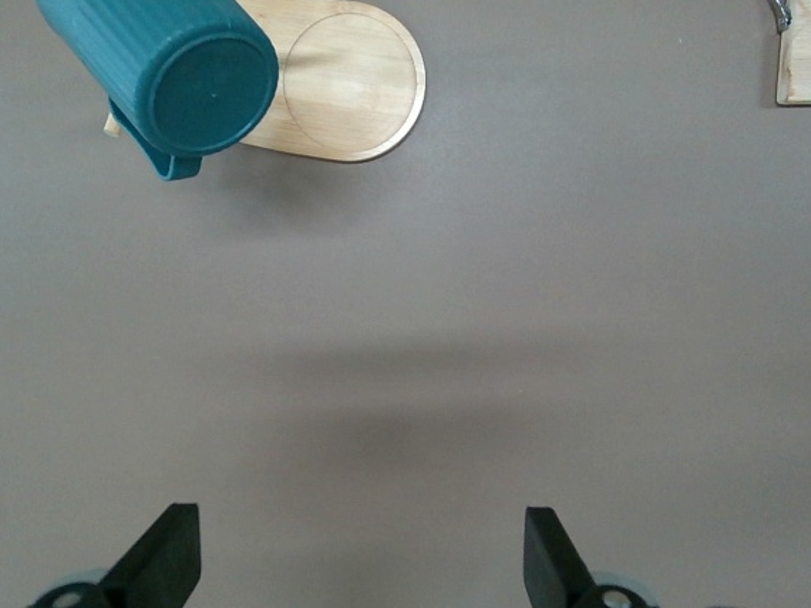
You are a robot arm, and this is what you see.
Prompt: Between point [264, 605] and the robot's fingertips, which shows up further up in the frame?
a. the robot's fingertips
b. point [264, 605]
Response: a.

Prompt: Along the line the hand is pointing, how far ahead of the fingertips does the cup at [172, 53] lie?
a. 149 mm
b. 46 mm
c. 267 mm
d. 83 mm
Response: d.

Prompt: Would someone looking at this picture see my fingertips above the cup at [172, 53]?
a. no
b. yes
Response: a.

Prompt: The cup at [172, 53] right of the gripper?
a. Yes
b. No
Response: b.

